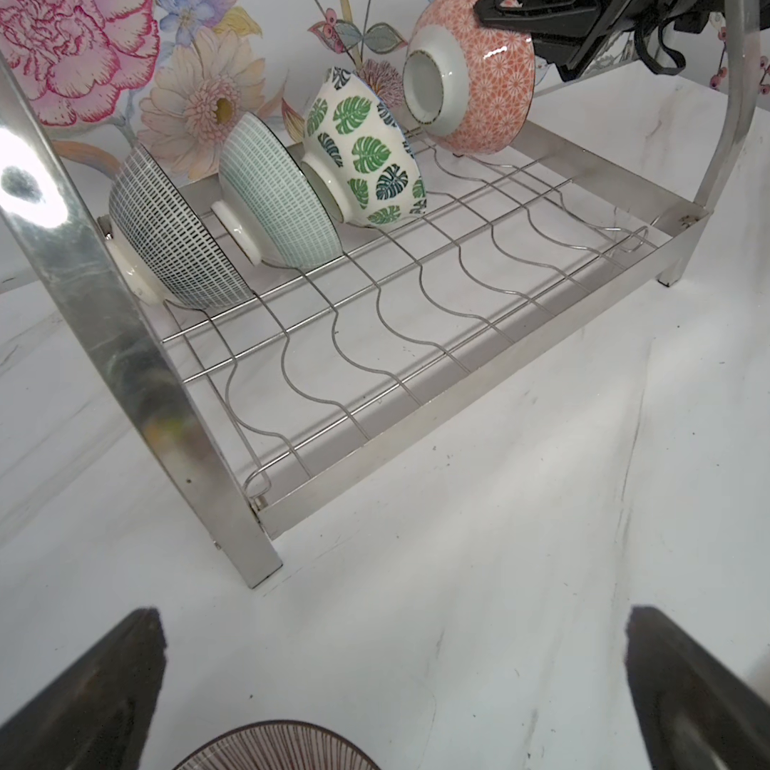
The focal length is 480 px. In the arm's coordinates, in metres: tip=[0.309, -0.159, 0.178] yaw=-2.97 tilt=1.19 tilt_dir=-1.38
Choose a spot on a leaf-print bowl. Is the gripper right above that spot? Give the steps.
Leaf-print bowl: at (361, 170)
Going straight down, the gripper lands at: (408, 743)
Offset right in the picture ≈ -0.022 m
Offset up in the picture ≈ 0.296 m
Picture right, in the arm's axes = (cos(yaw), sin(yaw)) = (cos(-2.97), sin(-2.97)) = (-0.985, -0.171)
Picture up, in the arm's axes = (-sin(yaw), cos(yaw)) = (0.171, -0.985)
Move = offset right × picture right + offset up × picture up = -0.022 × (-0.985, -0.171) + 0.296 × (0.171, -0.985) = (0.072, -0.288) m
Goal = tip + move = (0.309, -0.159) + (0.072, -0.288) = (0.381, -0.447) m
Length of the move = √(0.072² + (-0.288)²) = 0.297 m
Lined up (within 0.02 m)? 0.297 ≥ 0.02, so no
